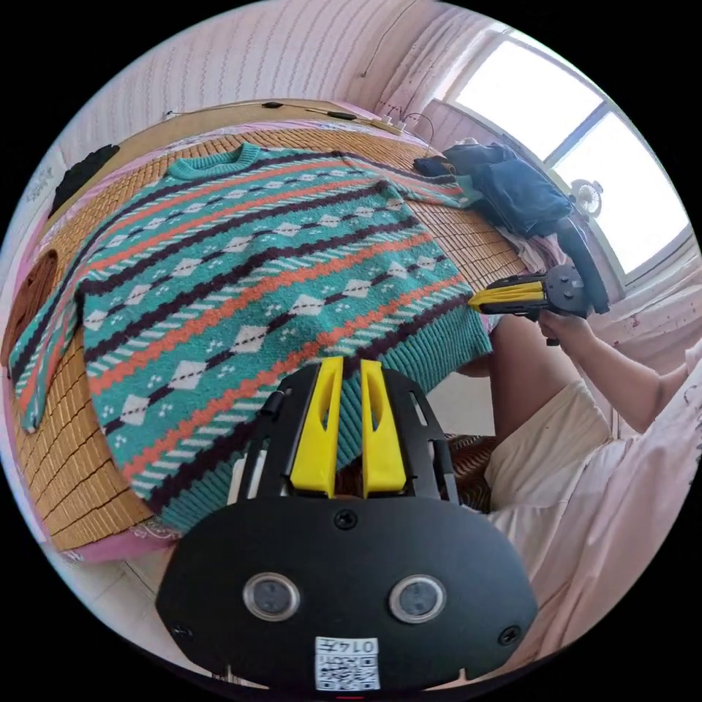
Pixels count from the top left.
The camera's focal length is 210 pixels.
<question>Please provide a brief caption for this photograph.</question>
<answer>A patterned sweater laid out before two handheld grippers</answer>
<question>depth check: the surface at 249,307 vs the surface at 215,429, which is farther</question>
<answer>the surface at 249,307</answer>
<question>How far away does the surface at 502,340 sit from the point where this was shot?</question>
<answer>0.340 metres</answer>
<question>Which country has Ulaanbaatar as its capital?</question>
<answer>Mongolia</answer>
<question>From where the camera stands, is the surface at 277,308 or the surface at 443,280 closer?</question>
<answer>the surface at 277,308</answer>
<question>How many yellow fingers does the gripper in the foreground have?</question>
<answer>The gripper in the foreground has two yellow fingers.</answer>
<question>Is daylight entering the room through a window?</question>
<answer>Yes, it is.</answer>
